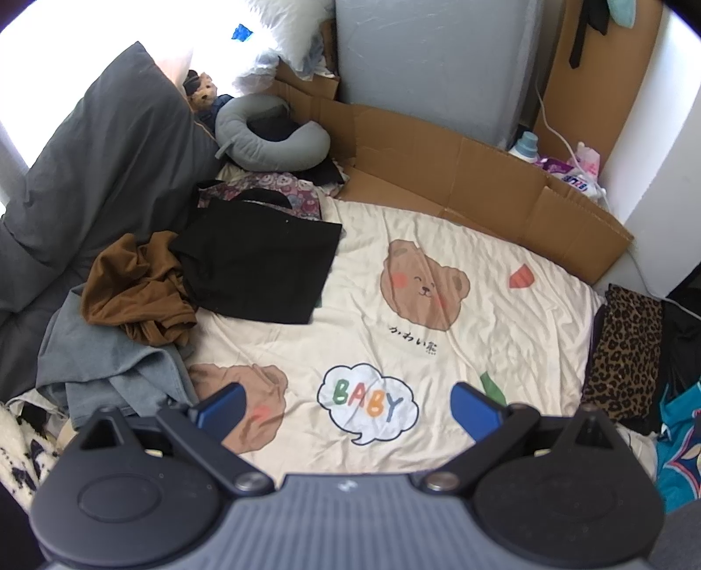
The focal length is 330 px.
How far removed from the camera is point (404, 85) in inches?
24.21

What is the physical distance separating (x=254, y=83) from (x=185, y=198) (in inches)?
14.46

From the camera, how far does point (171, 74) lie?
21.47 inches

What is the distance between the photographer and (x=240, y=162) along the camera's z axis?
707mm

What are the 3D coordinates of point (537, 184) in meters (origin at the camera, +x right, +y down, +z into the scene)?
(0.414, -0.271, 0.572)

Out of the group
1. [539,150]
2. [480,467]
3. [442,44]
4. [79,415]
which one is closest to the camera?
[480,467]

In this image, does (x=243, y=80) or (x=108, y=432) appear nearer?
(x=108, y=432)

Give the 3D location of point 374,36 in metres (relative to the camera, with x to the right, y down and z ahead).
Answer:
(0.063, -0.622, 0.537)

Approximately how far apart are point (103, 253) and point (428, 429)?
72.7 centimetres

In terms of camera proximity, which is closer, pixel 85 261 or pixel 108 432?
pixel 108 432

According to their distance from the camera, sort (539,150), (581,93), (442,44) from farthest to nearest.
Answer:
1. (539,150)
2. (581,93)
3. (442,44)

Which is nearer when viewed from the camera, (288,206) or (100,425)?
(100,425)

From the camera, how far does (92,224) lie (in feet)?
1.68

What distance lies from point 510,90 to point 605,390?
2.162ft

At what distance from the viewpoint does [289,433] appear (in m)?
0.53

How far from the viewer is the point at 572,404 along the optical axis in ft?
1.65

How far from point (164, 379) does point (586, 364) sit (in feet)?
2.75

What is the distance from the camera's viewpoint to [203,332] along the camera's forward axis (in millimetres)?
617

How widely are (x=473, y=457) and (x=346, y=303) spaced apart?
58.4cm

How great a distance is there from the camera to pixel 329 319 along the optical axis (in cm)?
63.2

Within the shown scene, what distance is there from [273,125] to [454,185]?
496 mm

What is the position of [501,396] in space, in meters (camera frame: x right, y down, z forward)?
(0.290, 0.163, 0.540)

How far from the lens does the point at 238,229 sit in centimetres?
66.9
